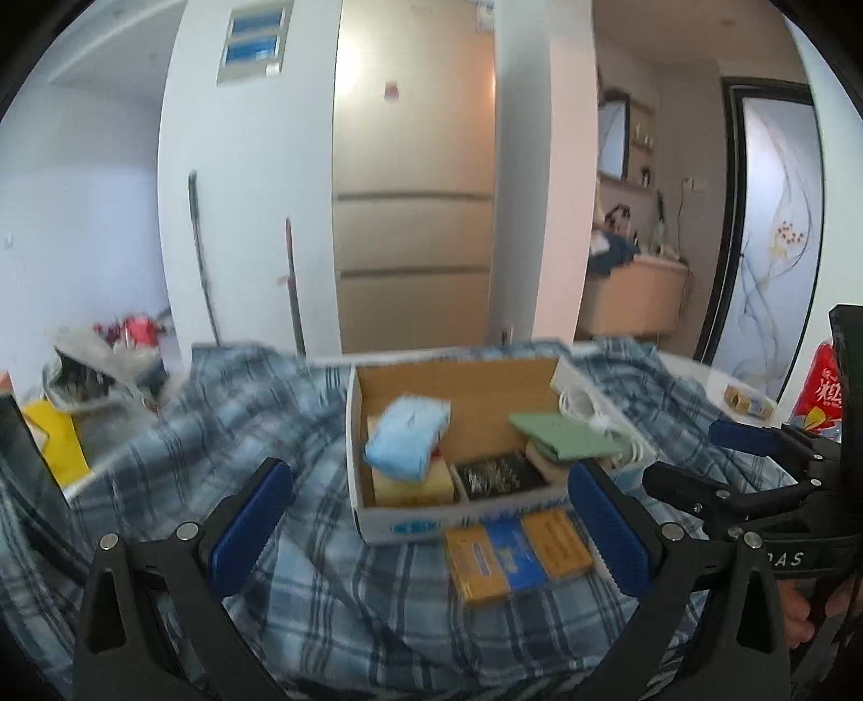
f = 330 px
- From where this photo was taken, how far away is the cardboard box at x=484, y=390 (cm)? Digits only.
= 37.2
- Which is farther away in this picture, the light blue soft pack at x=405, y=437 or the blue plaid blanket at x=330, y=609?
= light blue soft pack
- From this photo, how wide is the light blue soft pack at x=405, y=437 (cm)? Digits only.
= 4.4
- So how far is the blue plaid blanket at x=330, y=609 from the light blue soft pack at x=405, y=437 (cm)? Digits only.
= 12.5
